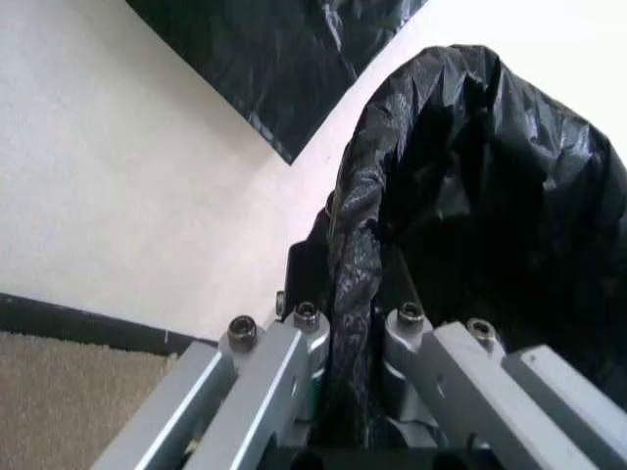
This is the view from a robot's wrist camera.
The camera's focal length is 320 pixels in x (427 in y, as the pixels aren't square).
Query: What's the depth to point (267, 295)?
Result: Roughly 67.4 cm from the viewpoint.
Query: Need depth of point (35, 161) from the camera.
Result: It's 32.3 cm away.
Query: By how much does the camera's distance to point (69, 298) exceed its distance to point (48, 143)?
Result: 14.2 cm more distance.
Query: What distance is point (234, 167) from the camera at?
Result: It's 42.8 cm away.
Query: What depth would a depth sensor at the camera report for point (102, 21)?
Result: Point (102, 21) sits about 27.2 cm away.
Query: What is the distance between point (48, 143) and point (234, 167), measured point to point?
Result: Close to 19.7 cm.
